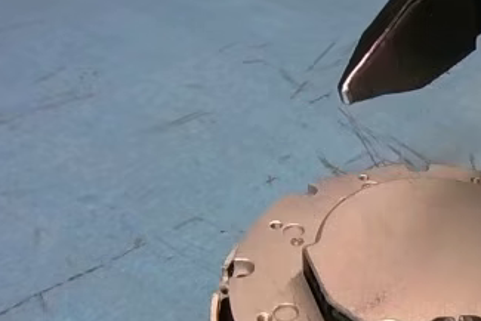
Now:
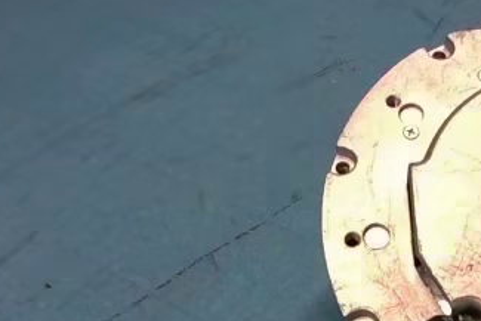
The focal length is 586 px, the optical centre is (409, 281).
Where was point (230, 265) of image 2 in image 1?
[59, 307]
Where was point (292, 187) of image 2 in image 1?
[135, 232]
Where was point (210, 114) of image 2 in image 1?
[58, 150]
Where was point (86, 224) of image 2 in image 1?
out of view
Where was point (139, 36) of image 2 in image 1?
out of view
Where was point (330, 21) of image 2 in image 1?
[196, 70]
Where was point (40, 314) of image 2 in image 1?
out of view
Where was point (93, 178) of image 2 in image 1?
out of view
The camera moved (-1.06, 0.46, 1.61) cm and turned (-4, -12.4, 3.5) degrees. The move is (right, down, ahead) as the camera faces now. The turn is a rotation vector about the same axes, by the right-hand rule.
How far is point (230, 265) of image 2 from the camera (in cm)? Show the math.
In image 1: (59, 307)
Lens distortion: too large to triangulate
Depth by eye ~ 16.3 cm
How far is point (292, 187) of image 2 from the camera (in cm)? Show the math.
In image 1: (135, 232)
Lens distortion: small
With the camera's turn undone = (135, 232) rotated by (4, 12.4, -3.5) degrees = (273, 208)
Shift in y = 208 - 187 = 21 px
Pixels from centre = 208 - 281 = -73 px
Depth = (focal length * move down - pixels from centre * move ahead) / shift = (586 * 0.46 - (-73) * 1.61) / 21 = (269.56 - (-117.53)) / 21 = 387.09 / 21 = 18.4 cm
